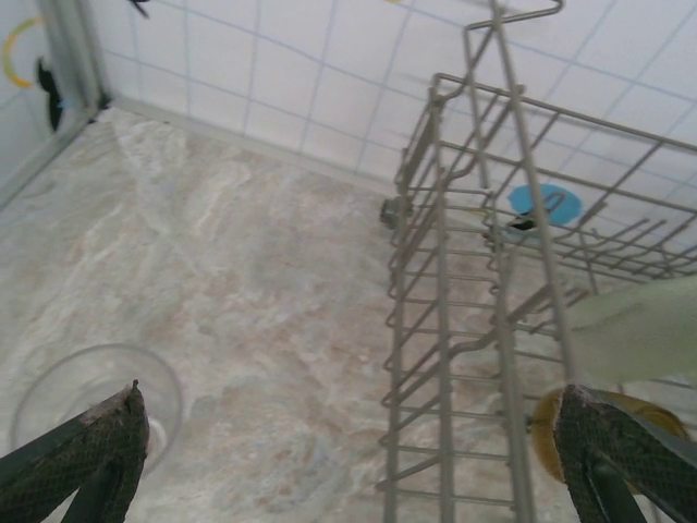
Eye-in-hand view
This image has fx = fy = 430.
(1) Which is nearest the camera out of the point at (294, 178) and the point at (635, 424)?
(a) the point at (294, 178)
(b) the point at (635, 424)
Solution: b
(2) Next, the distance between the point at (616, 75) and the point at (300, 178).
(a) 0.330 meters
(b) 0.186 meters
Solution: a
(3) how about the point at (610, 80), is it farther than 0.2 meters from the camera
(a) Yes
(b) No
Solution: a
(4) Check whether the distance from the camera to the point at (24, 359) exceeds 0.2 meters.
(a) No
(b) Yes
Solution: b
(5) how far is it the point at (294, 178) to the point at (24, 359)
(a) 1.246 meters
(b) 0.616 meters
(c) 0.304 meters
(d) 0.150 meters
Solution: c
